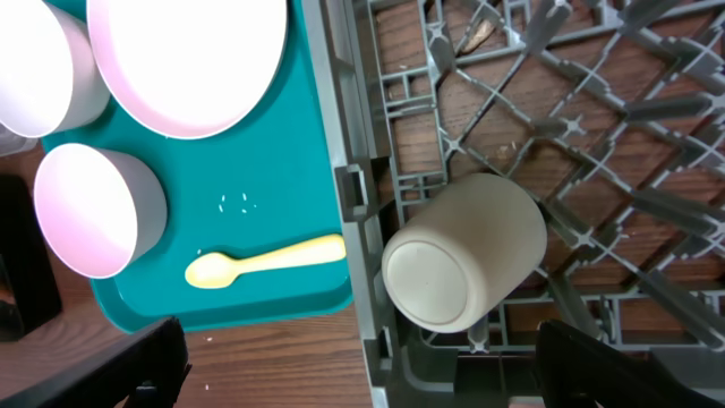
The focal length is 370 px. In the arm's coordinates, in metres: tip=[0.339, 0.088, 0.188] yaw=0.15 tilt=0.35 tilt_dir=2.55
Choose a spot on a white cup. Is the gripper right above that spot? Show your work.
White cup: at (467, 249)
Where the gripper would land: (407, 241)
Gap right in the image ≈ 0.027 m
Gap up in the image ≈ 0.001 m
Image right, in the arm's axes = (cos(yaw), sin(yaw)) = (cos(0.15), sin(0.15)) = (0.989, 0.149)
Image up, in the arm's axes = (-sin(yaw), cos(yaw)) = (-0.149, 0.989)
Move = gap right · image right + gap up · image up = 0.027 · (0.989, 0.149) + 0.001 · (-0.149, 0.989) = (0.027, 0.005) m
New position = tip + move = (0.339, 0.088) + (0.027, 0.005) = (0.366, 0.093) m
Distance to move = √(0.027² + 0.005²) = 0.027 m
Lined up (within 0.02 m)? 0.027 ≥ 0.02, so no
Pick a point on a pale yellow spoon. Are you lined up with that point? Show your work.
Pale yellow spoon: at (215, 270)
Where the gripper would land: (407, 241)
Gap right in the image ≈ -0.185 m
Gap up in the image ≈ -0.071 m
Image right, in the arm's axes = (cos(yaw), sin(yaw)) = (cos(0.15), sin(0.15)) = (0.989, 0.149)
Image up, in the arm's axes = (-sin(yaw), cos(yaw)) = (-0.149, 0.989)
Move = gap right · image right + gap up · image up = -0.185 · (0.989, 0.149) + (-0.071) · (-0.149, 0.989) = (-0.172, -0.098) m
New position = tip + move = (0.339, 0.088) + (-0.172, -0.098) = (0.167, -0.010) m
Distance to move = √((-0.172)² + (-0.098)²) = 0.198 m
Lined up (within 0.02 m)? 0.198 ≥ 0.02, so no
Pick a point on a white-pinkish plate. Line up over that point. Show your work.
White-pinkish plate: at (187, 52)
Where the gripper would land: (407, 241)
Gap right in the image ≈ -0.205 m
Gap up in the image ≈ 0.117 m
Image right, in the arm's axes = (cos(yaw), sin(yaw)) = (cos(0.15), sin(0.15)) = (0.989, 0.149)
Image up, in the arm's axes = (-sin(yaw), cos(yaw)) = (-0.149, 0.989)
Move = gap right · image right + gap up · image up = -0.205 · (0.989, 0.149) + 0.117 · (-0.149, 0.989) = (-0.220, 0.085) m
New position = tip + move = (0.339, 0.088) + (-0.220, 0.085) = (0.119, 0.173) m
Distance to move = √((-0.220)² + 0.085²) = 0.236 m
Lined up to begin with (within 0.02 m)? 0.236 ≥ 0.02, so no
